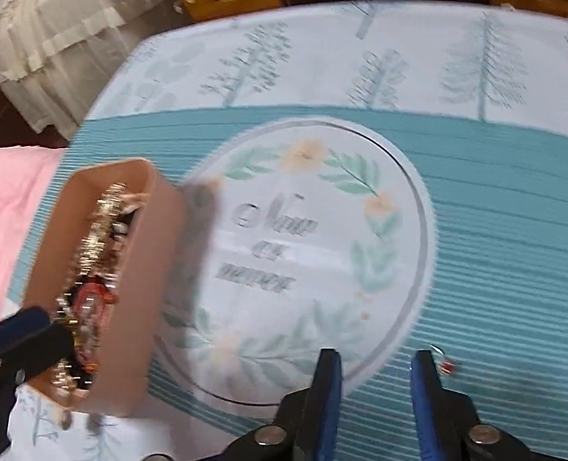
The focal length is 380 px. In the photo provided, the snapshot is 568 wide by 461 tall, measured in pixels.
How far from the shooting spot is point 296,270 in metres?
0.224

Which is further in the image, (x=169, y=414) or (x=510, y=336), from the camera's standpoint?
(x=169, y=414)

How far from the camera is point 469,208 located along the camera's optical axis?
200 millimetres

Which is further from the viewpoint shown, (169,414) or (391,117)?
(391,117)

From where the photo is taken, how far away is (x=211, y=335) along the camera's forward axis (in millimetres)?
227

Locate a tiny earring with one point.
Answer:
[444, 363]

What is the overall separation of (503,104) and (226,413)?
10.63 inches

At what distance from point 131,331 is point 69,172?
26.9cm

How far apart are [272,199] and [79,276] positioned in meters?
0.167

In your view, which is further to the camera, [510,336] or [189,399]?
[189,399]

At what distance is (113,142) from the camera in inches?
14.86

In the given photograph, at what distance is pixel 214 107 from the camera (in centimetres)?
32.9

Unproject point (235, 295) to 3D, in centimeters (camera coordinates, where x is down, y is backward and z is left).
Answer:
(3.9, -23.3, 3.1)

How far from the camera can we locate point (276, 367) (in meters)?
0.202

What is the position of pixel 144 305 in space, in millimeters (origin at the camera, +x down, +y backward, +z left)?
(45, -235, 92)

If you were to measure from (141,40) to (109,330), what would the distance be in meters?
1.113

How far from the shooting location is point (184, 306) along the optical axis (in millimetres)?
245

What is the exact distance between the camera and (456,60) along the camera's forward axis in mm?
257
